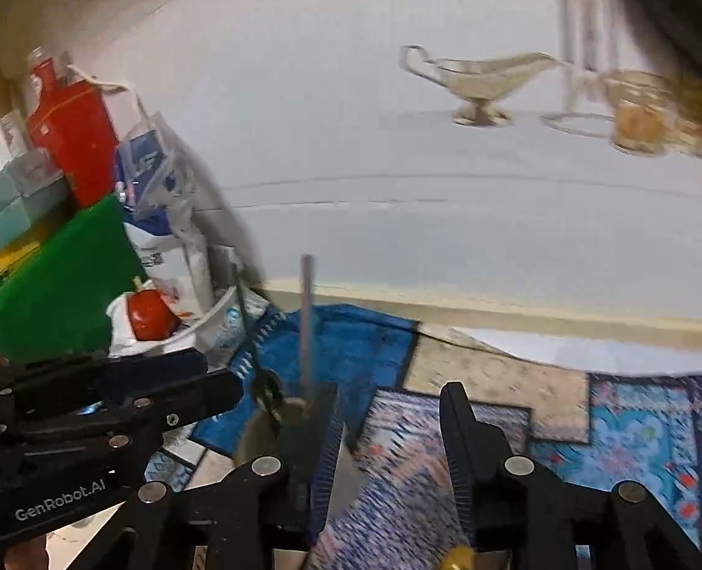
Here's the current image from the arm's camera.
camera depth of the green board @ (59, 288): 16 in
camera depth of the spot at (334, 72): 13 in
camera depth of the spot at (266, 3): 11 in
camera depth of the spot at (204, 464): 15 in
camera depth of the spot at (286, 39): 12 in
